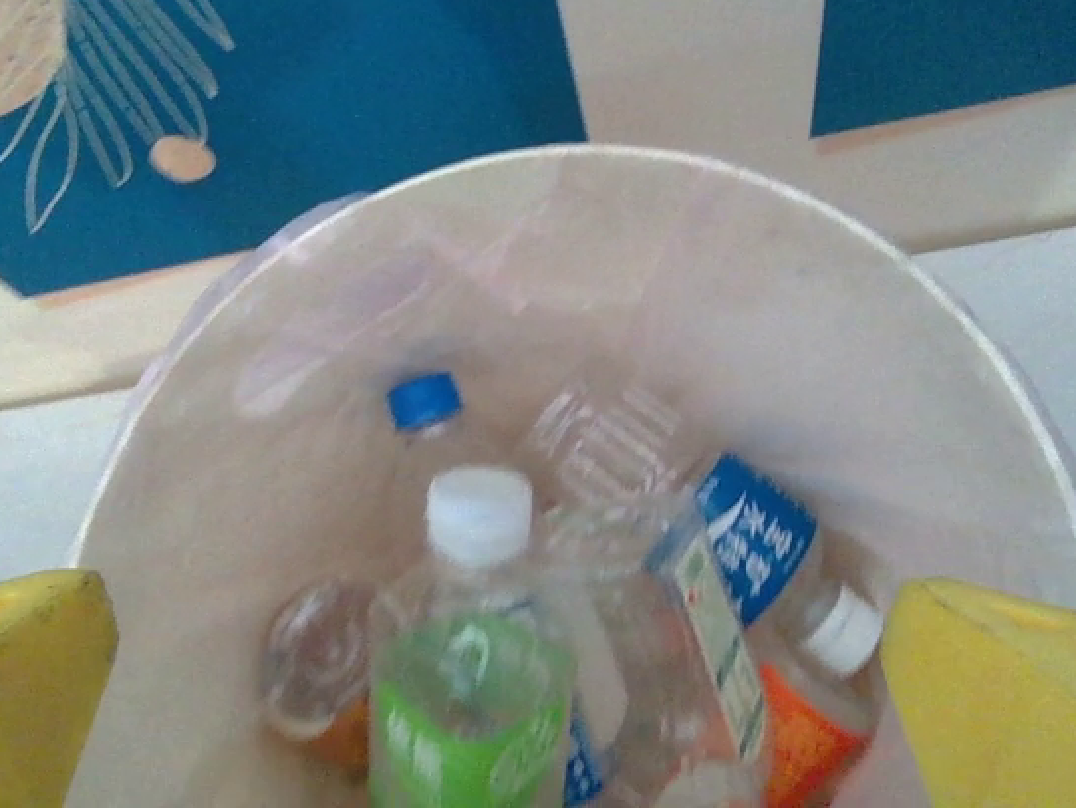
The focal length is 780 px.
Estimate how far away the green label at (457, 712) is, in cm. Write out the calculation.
True size ≈ 6.1 cm
Edges: (374, 712), (566, 712)
Apparent size = 566 - 374 = 192 px
Distance = focal length × true size / apparent size = 780 × 6.1 / 192 = 24.8 cm
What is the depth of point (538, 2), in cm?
37.0
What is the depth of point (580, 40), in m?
0.39
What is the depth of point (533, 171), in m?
0.26
